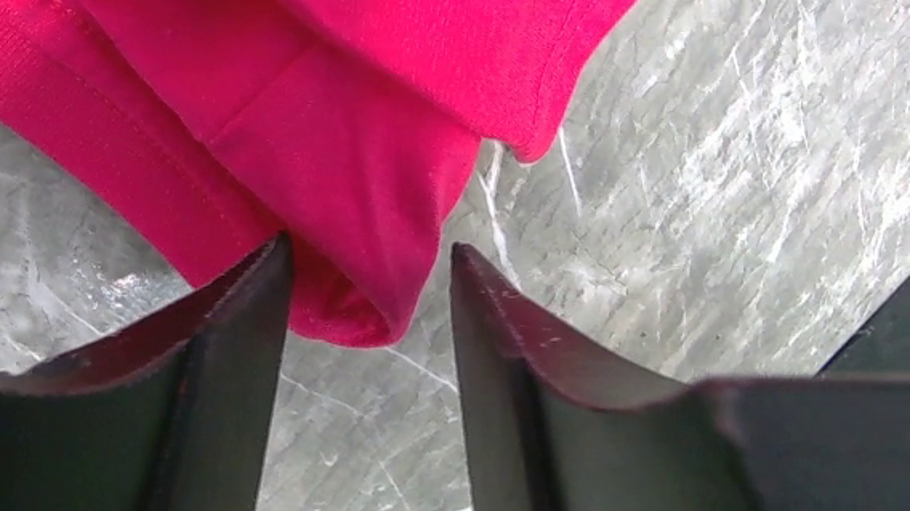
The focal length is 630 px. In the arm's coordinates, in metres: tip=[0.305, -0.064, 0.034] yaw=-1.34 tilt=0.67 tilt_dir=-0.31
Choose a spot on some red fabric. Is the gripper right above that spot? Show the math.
Red fabric: pixel (263, 8)
Going straight down, the gripper lands at: (370, 254)
Gap right in the image ≈ -0.021 m
Gap up in the image ≈ 0.057 m
Image right, in the arm's axes = (cos(yaw), sin(yaw)) = (cos(-1.34), sin(-1.34)) = (0.229, -0.973)
Image up, in the arm's axes = (-sin(yaw), cos(yaw)) = (0.973, 0.229)
Move = gap right * image right + gap up * image up = -0.021 * (0.229, -0.973) + 0.057 * (0.973, 0.229) = (0.051, 0.033) m
Target = tip + move = (0.305, -0.064) + (0.051, 0.033) = (0.356, -0.031) m
Distance to move = sqrt(0.051^2 + 0.033^2) = 0.061 m
Lined up (within 0.02 m)? 0.061 >= 0.02, so no
